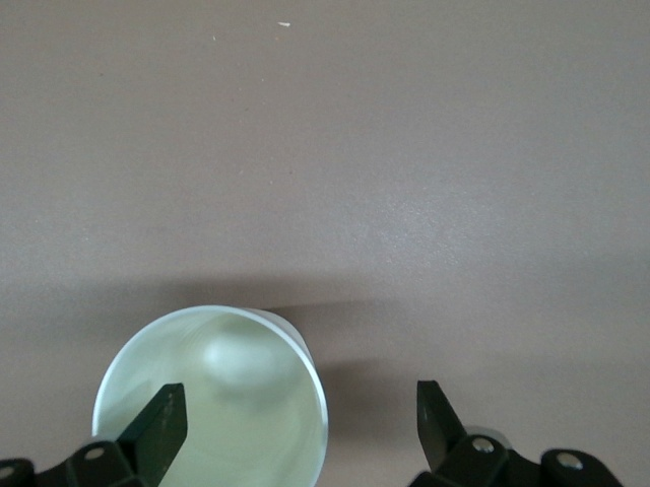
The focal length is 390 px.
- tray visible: no
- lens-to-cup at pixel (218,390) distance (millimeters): 197
